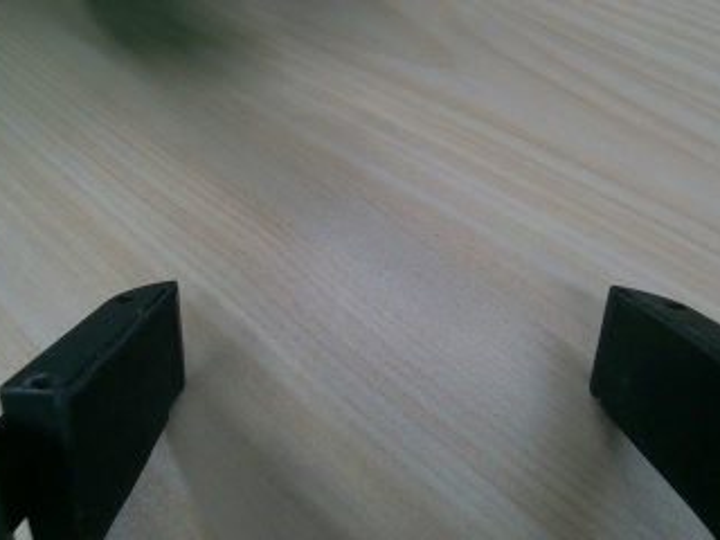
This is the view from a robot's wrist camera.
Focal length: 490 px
### Looking at this photo, is the point at (228, 39) farther from the camera than the point at (655, 190)?
Yes

### What is the depth value of the point at (127, 259) (centimeters)?
11.3

### If I'm looking through this camera, how far away is the point at (550, 145) (centimeters)?
13.4

### Could you estimate how far the point at (705, 309) is from the camera (centimeters)?
11.2

